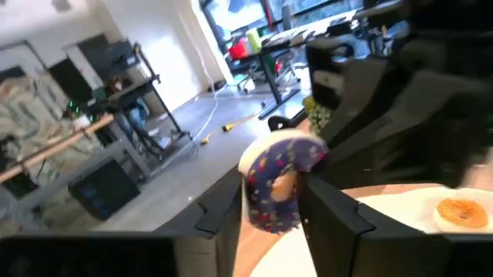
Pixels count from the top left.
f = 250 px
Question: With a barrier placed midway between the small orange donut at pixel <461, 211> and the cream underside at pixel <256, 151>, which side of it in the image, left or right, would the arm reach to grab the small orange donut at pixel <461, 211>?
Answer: right

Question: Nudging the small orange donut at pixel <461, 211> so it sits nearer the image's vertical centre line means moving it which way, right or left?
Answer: left

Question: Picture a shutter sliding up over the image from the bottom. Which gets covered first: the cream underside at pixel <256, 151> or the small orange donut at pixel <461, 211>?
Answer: the small orange donut

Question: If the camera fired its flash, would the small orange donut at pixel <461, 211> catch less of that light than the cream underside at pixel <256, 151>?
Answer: yes

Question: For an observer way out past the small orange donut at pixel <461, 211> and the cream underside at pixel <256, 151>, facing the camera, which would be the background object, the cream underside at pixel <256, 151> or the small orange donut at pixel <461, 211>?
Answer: the cream underside

